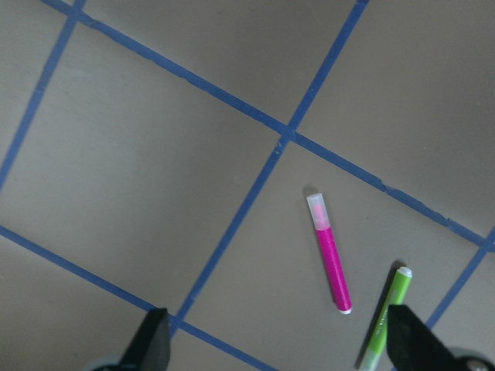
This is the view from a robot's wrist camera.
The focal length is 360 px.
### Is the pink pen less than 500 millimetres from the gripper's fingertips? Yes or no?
Yes.

